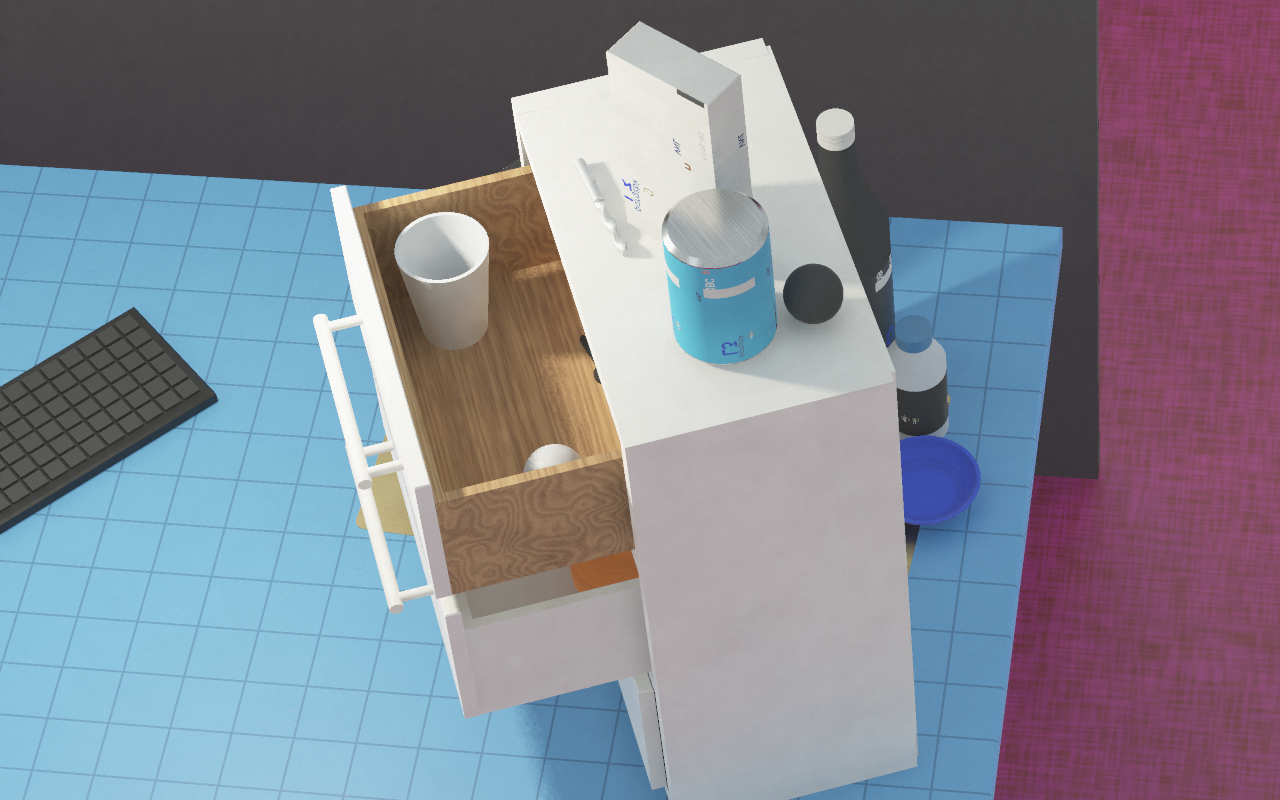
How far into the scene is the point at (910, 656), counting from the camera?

Around 324 centimeters.

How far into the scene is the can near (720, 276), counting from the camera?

Around 294 centimeters.

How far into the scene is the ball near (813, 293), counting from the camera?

Around 300 centimeters.

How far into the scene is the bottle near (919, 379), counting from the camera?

Around 349 centimeters.

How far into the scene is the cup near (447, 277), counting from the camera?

Around 325 centimeters.

